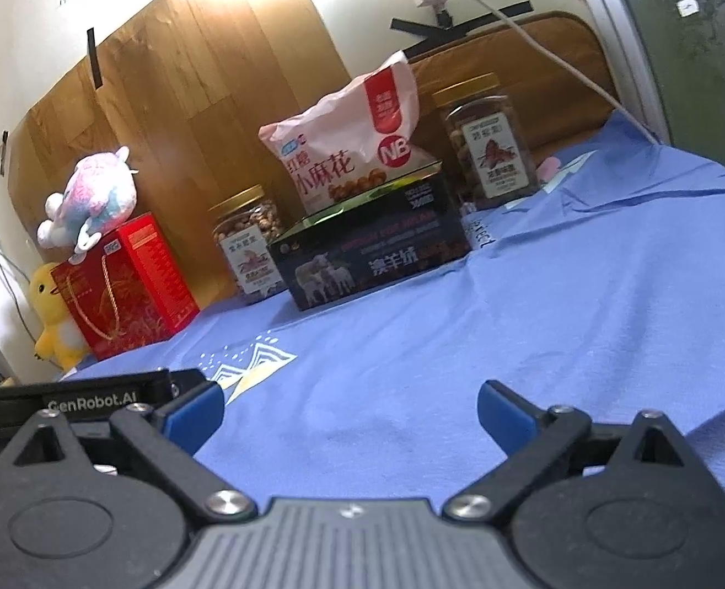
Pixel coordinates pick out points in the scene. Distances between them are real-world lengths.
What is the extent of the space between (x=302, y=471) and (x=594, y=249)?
0.264 meters

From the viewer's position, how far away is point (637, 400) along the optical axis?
6.07 inches

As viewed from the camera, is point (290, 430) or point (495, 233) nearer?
point (290, 430)

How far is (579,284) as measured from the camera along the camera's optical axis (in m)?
0.254

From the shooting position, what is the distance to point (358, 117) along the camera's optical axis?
51.7 centimetres

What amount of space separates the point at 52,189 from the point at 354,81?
0.646 metres

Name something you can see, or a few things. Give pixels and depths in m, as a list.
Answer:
- box (371, 264): 0.423 m

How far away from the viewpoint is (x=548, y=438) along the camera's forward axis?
74 millimetres

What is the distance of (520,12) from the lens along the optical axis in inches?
18.86

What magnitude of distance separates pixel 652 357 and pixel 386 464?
14.9 cm

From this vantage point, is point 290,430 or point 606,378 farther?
point 290,430

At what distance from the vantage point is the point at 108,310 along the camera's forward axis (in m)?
0.594

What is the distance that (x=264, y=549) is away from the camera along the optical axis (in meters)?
0.046

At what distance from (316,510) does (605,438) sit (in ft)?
0.210

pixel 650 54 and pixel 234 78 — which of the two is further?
pixel 234 78

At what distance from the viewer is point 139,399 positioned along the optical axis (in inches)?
5.37

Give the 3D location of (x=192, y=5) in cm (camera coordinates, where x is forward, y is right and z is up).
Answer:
(49.7, -27.2, 46.7)

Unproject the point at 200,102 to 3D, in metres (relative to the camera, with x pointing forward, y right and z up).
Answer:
(0.573, -0.261, 0.311)
